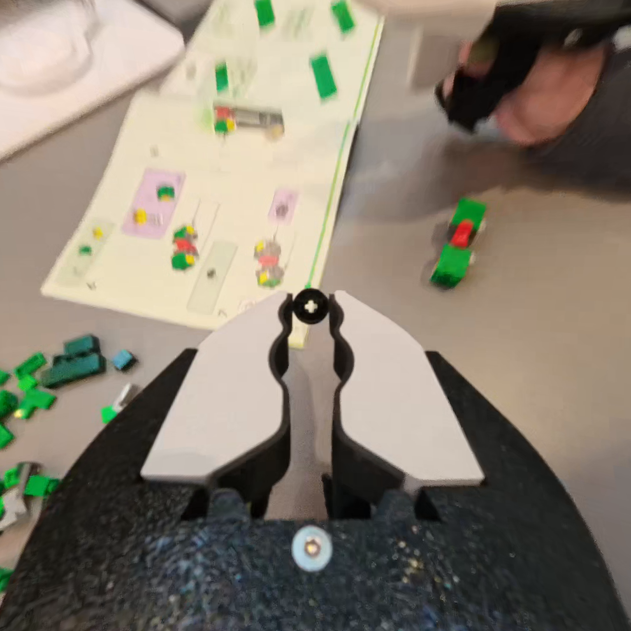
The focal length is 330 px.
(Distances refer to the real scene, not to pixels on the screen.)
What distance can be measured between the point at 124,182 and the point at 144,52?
165mm

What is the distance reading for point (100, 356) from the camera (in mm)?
189

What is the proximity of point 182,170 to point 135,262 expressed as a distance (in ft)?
0.258

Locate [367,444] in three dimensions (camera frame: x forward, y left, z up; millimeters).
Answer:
(69, -10, -27)

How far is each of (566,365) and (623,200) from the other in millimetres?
136

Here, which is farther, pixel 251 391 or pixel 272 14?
pixel 272 14

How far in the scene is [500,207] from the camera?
23.4 centimetres

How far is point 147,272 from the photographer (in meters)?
0.216

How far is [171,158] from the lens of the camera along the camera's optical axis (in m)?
0.246

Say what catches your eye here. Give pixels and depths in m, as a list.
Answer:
- open instruction booklet (221, 162): 0.242 m

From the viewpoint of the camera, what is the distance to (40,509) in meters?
0.160

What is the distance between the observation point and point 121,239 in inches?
8.94

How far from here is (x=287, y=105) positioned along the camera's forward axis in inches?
10.94

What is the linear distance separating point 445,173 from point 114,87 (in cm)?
29.4

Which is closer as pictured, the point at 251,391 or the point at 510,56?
the point at 251,391

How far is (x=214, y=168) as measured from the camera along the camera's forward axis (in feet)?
0.792

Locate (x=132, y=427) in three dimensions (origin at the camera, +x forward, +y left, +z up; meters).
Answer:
(0.071, 0.040, -0.024)

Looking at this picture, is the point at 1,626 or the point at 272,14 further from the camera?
the point at 272,14
